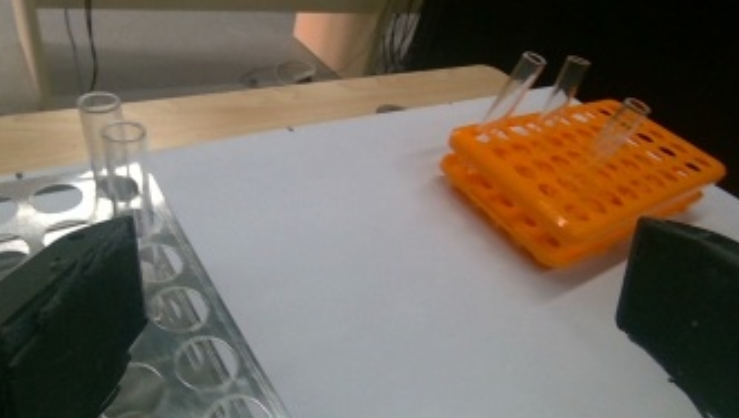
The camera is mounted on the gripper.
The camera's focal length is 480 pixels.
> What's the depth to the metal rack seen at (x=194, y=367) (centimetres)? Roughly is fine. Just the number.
15
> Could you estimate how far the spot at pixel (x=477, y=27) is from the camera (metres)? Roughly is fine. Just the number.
1.45
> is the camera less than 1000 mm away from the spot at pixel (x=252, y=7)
Nope.
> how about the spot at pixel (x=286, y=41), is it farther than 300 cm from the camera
Nope.
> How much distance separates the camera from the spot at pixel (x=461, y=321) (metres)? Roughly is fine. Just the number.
0.29
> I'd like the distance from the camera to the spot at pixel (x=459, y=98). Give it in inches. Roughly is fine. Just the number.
23
